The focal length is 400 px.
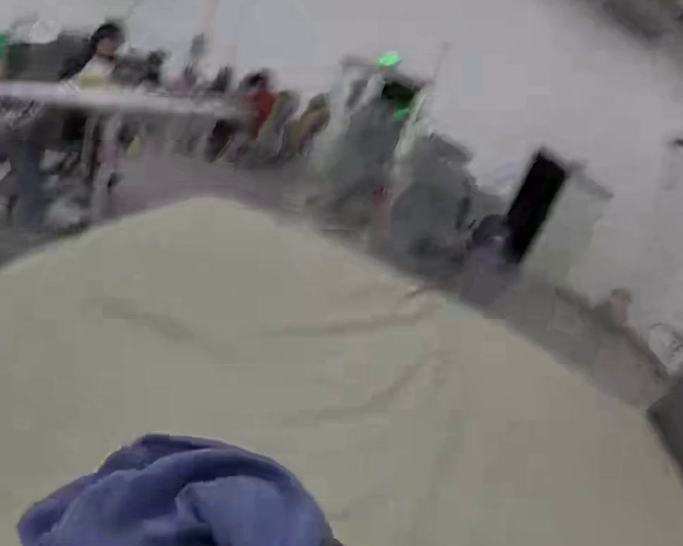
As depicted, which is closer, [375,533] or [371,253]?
[375,533]

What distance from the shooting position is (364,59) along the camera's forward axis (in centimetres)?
627.6

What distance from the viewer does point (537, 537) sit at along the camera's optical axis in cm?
50.3

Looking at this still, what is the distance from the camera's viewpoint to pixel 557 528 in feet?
1.78

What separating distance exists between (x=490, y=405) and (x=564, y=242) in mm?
7074

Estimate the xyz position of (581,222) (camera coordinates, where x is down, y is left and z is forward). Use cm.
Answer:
(-111.8, -438.7, 660.8)

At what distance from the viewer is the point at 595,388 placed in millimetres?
1378

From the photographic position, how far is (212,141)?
4668mm

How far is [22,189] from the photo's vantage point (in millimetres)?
1612

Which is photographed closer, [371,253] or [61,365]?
[61,365]

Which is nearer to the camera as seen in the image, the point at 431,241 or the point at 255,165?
the point at 431,241

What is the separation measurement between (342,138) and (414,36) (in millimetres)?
3748

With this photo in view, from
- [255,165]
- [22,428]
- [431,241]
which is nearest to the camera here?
[22,428]

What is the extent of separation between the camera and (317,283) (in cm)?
104.8

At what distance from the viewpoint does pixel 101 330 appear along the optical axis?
54.1cm

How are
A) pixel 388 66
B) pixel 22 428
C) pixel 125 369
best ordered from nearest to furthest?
1. pixel 22 428
2. pixel 125 369
3. pixel 388 66

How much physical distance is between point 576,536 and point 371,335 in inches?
23.80

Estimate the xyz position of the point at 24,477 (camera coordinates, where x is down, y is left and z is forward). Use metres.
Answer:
(0.194, 0.323, 0.278)

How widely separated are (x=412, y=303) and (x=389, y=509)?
0.80 metres

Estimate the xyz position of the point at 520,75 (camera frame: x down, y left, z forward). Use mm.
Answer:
(-3457, -3057, 6028)

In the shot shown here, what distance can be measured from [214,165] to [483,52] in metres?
4.79

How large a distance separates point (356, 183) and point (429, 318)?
2.99 m

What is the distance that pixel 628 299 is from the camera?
6832 mm
